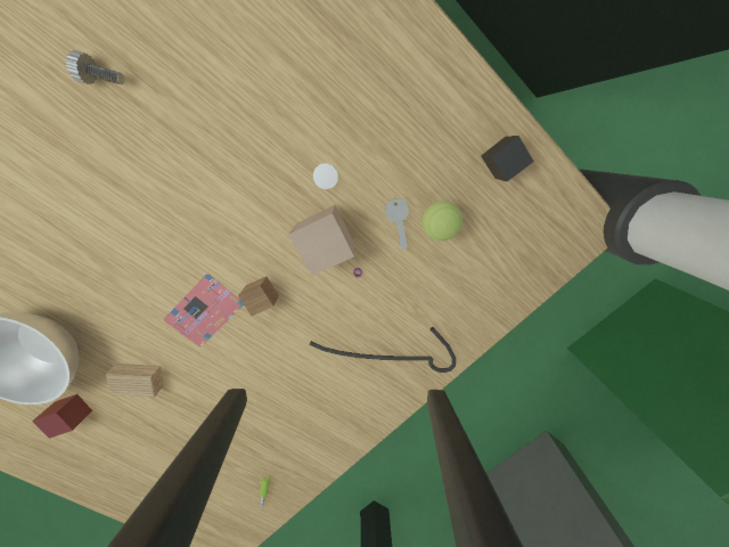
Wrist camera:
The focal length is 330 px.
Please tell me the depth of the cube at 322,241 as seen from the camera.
0.307m

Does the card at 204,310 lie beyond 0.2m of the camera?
Yes

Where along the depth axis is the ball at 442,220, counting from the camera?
0.310m

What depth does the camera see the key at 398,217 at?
0.343m

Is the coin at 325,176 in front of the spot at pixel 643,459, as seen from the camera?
Yes

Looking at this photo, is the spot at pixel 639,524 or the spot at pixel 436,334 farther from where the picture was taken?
The spot at pixel 639,524

